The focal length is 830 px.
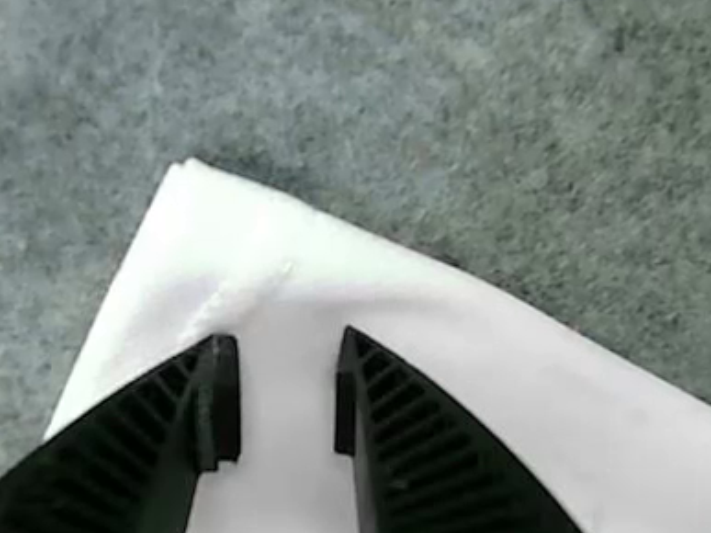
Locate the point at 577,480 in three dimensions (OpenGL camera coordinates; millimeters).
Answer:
(35, -34, -140)

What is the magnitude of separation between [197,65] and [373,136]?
1.06 inches

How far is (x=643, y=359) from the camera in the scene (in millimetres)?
135

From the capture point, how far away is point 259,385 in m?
0.124

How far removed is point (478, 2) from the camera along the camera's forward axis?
0.118m

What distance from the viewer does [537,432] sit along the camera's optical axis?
0.137 m

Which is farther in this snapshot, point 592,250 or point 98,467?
point 592,250

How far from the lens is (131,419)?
0.347 ft

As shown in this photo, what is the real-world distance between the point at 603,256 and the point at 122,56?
7.7 cm

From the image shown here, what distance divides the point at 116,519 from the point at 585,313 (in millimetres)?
77

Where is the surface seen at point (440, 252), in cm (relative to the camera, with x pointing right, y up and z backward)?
(1.2, 0.2, -12.6)

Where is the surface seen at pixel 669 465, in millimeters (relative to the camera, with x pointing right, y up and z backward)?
(50, -32, -144)

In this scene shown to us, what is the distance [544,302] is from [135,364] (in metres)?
0.062

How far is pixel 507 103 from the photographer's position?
0.402 feet

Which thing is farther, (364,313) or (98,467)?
(364,313)

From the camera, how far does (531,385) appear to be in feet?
0.443

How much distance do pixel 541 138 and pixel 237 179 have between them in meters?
0.045

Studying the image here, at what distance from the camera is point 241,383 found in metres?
0.123

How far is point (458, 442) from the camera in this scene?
4.09 inches

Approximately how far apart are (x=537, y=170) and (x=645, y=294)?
0.026 metres
